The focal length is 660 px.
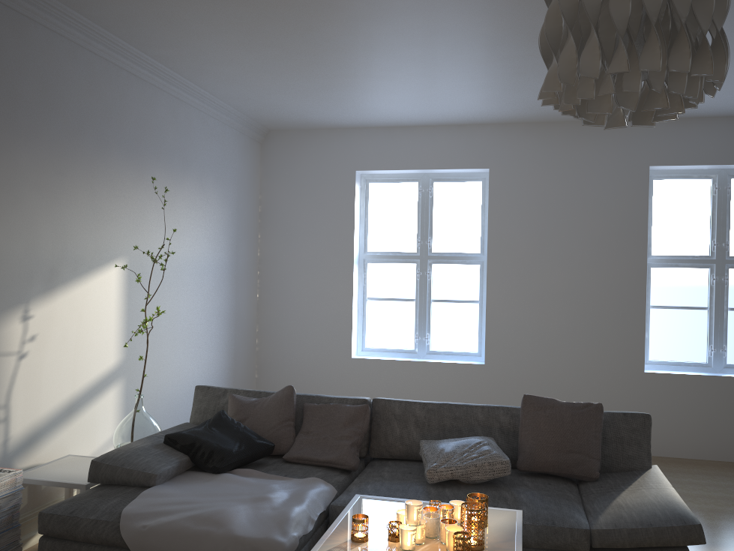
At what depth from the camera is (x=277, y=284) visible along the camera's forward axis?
6248mm

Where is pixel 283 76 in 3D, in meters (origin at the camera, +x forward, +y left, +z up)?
(4.59, 0.57, 1.37)

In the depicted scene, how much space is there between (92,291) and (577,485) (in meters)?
2.88

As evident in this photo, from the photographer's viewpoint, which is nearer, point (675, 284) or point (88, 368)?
point (88, 368)

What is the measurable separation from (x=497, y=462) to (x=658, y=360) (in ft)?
10.6

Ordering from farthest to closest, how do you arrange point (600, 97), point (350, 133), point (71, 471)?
1. point (350, 133)
2. point (71, 471)
3. point (600, 97)

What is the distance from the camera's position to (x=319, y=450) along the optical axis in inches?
137

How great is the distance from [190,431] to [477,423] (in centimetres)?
150

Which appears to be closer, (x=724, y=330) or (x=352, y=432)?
(x=352, y=432)

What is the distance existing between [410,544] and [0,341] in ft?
7.37

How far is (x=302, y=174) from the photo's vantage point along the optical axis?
6205 mm

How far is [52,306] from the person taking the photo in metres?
3.56

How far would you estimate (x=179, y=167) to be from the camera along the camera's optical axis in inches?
190

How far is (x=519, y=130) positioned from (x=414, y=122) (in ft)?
2.98

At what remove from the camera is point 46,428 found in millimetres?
3529

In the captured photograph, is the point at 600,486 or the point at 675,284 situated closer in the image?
the point at 600,486

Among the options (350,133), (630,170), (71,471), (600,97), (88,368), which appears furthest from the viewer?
(350,133)

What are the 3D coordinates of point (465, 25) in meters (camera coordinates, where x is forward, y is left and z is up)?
(3.62, -0.54, 1.35)

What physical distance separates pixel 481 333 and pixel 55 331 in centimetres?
367

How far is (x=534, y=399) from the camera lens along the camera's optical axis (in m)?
3.41

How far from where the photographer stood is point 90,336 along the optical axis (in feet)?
12.7

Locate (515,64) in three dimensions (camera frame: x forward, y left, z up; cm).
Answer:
(422, -94, 134)

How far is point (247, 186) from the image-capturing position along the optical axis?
19.7 ft
